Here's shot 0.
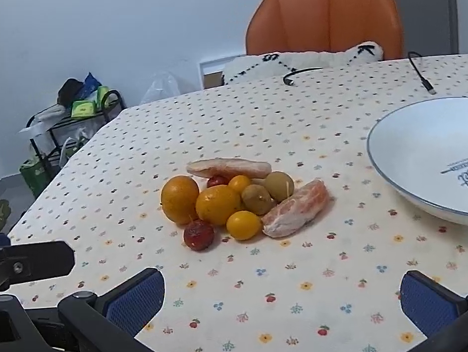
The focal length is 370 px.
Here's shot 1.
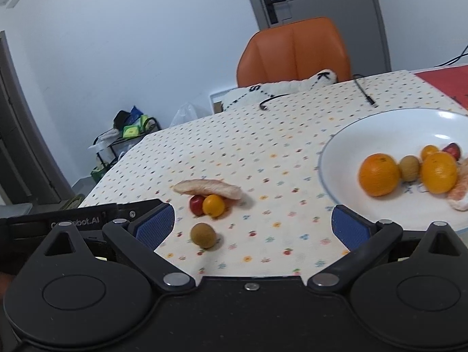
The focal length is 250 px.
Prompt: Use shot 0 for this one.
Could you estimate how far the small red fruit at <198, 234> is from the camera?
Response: About 30.0 centimeters.

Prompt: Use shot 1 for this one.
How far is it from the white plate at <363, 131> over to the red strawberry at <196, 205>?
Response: About 22.1 centimeters.

